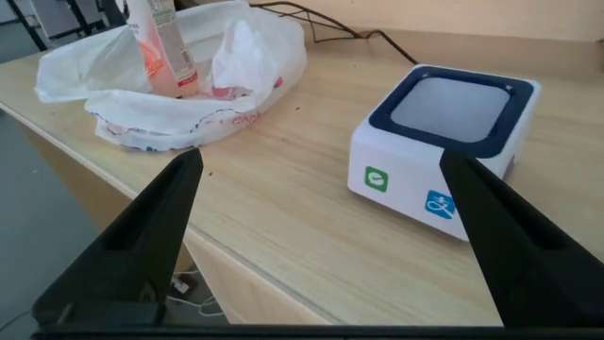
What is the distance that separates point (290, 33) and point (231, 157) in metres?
0.19

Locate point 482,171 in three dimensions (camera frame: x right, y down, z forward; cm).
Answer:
(6.0, 0.1, 10.1)

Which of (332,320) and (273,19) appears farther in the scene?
(273,19)

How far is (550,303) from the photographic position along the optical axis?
6.7 centimetres

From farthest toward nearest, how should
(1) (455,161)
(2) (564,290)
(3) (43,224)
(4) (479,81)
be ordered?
(3) (43,224), (4) (479,81), (1) (455,161), (2) (564,290)

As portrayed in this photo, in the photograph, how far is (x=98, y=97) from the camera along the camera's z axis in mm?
369

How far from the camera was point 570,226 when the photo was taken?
212 mm

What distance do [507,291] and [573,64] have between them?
0.45 metres

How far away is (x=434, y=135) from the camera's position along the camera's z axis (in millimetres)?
207

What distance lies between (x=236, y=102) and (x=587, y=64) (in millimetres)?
423

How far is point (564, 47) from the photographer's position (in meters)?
0.42

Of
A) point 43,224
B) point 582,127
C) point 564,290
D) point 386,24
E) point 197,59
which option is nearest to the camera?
point 564,290

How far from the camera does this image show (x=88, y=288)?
64mm

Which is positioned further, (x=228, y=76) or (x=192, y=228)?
(x=228, y=76)

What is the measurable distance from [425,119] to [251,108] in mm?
170

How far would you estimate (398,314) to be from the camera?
0.18m

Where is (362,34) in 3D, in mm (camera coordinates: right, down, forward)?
(123, -260, 602)

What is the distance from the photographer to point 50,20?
95.6 cm

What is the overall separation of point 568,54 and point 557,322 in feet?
1.59

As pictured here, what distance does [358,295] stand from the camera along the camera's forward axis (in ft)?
0.62

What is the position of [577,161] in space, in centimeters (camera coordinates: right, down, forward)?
(23.4, -0.5, 25.9)

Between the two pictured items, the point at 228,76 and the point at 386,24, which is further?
the point at 386,24

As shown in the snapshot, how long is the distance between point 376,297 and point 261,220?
10.4 cm
